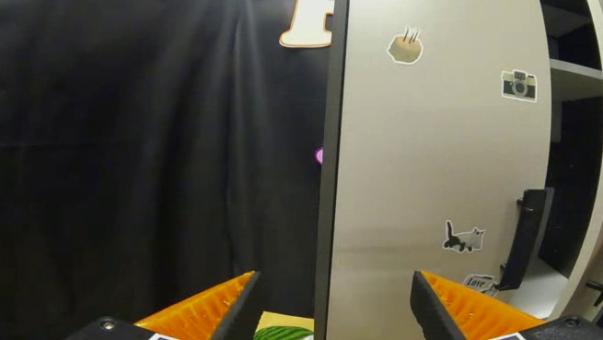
1. What's the distance to the spot at pixel 307,226 from the camera position?
862 mm
2. Quick one: depth of the spot at pixel 127,33?
443 mm
3. What distance is the spot at pixel 446,166 from the camera at?
284 mm
4. I'm trying to figure out how much farther back the spot at pixel 321,133 is than the spot at pixel 150,146. Any idea?
238 mm
5. For this image, determine the depth of the spot at pixel 516,274.
252 mm
6. Distance, the spot at pixel 516,274 to the spot at pixel 150,146?
680 mm
